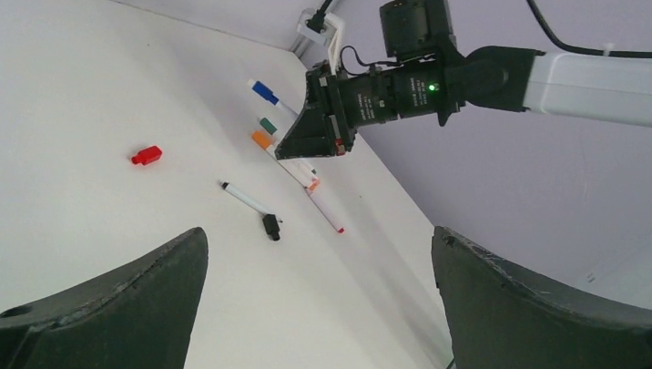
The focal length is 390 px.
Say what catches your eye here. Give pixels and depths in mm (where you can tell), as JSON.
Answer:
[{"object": "blue pen", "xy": [265, 92]}, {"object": "red-tipped pen", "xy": [326, 212], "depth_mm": 573}]

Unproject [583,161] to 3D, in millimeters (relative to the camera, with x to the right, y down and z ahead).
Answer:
(451, -40, 683)

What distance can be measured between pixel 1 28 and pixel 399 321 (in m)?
0.574

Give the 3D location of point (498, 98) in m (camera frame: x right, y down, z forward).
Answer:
(0.166, -0.082, 0.378)

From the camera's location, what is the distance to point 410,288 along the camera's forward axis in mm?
582

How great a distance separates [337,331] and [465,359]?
1.104 feet

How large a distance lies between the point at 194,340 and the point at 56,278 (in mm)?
115

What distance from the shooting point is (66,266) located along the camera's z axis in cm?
29.8

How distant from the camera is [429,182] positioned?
0.840 meters

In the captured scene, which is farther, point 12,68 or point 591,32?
point 591,32

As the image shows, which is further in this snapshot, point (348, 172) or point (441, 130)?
point (441, 130)

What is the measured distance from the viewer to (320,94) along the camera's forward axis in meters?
0.429

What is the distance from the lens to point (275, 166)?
0.570 m

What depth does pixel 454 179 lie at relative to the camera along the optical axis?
810 mm

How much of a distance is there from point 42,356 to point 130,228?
1.063ft

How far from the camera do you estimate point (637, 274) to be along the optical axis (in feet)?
1.228

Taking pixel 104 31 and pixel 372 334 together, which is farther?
pixel 104 31

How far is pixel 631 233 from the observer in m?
0.655
